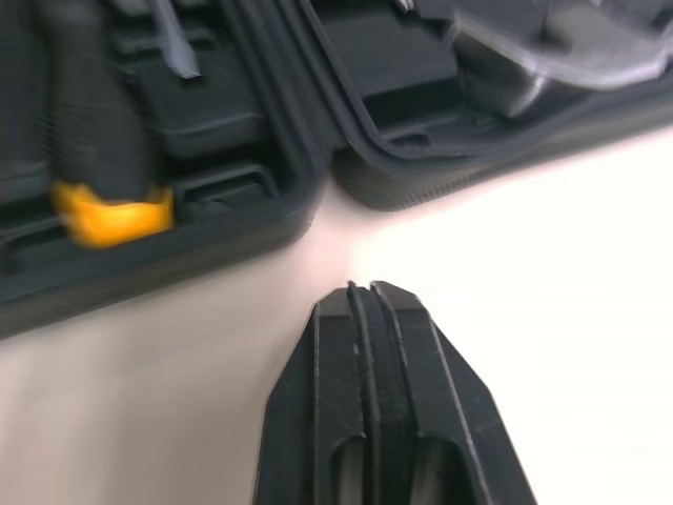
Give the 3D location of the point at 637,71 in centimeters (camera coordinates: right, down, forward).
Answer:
(11.2, -6.8, 15.1)

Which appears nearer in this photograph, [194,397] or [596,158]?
[194,397]

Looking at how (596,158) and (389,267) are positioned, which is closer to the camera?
(389,267)

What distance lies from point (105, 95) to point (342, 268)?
8.9cm

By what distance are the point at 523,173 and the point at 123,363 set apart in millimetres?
145

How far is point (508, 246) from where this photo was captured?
0.14 metres

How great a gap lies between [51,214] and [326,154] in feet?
0.25

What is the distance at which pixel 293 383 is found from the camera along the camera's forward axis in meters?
0.07

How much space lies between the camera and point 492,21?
5.94 inches

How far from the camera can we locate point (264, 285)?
121 millimetres

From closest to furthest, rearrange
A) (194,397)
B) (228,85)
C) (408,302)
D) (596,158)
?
(408,302)
(194,397)
(228,85)
(596,158)

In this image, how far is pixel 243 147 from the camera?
124 mm

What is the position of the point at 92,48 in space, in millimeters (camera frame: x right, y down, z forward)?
(-78, -66, 131)

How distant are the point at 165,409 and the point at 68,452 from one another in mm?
23

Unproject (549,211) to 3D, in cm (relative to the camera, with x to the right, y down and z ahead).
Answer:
(7.8, -1.6, 14.9)

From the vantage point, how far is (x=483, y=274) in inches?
5.28

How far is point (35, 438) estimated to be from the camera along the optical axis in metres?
0.10

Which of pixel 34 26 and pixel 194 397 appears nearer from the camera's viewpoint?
pixel 194 397

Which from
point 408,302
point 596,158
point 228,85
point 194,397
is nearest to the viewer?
point 408,302

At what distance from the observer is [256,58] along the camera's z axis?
0.13 meters

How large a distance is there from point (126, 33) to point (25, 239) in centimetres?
7.7

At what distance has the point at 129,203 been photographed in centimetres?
10.5
